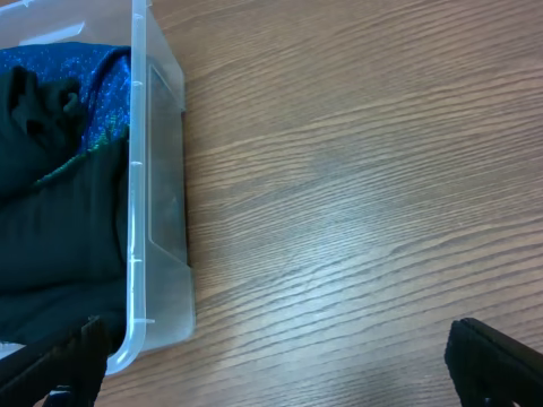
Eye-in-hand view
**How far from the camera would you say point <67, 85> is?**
33.7 centimetres.

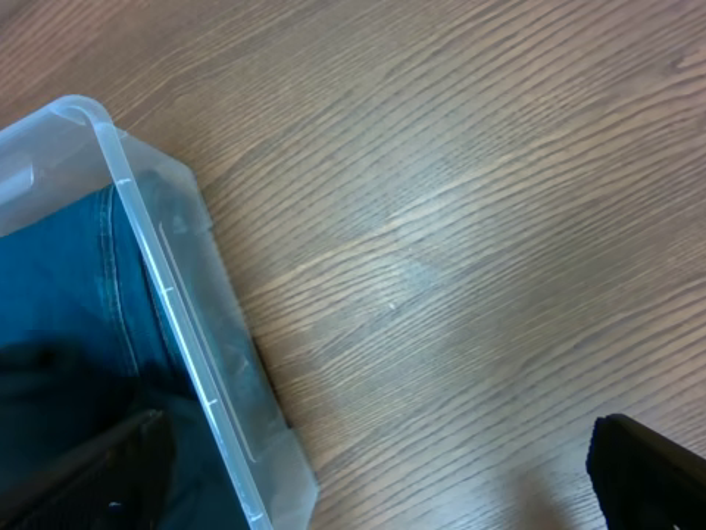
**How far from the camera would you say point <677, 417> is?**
37.7 centimetres.

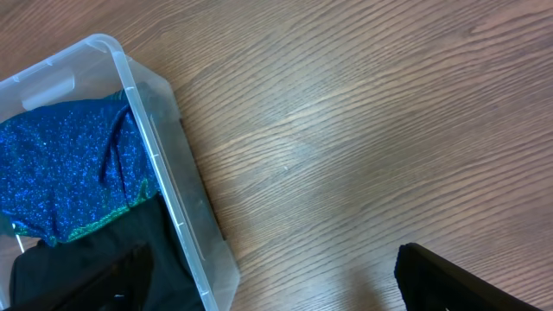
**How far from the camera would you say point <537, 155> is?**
36.4 centimetres.

